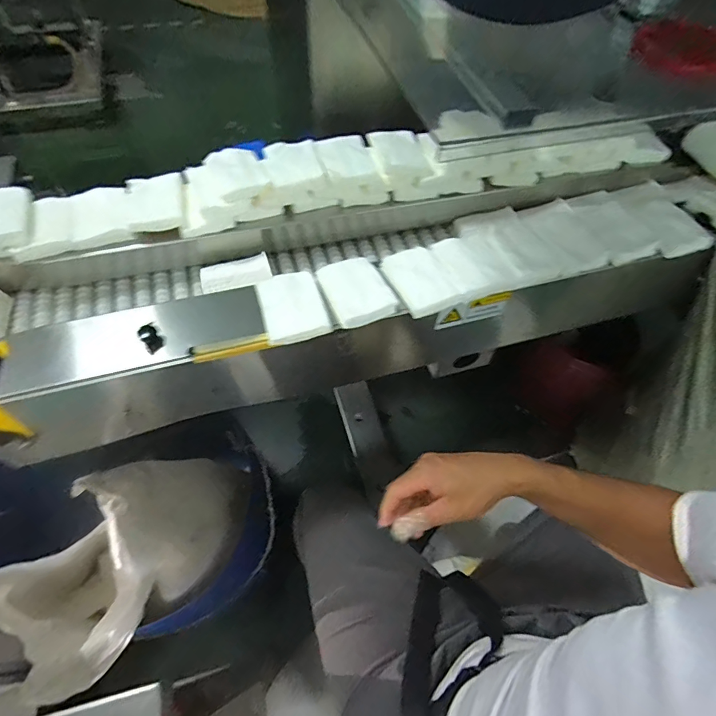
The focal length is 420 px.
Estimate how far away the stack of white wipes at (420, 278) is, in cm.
55.9
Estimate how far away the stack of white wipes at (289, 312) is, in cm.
52.2
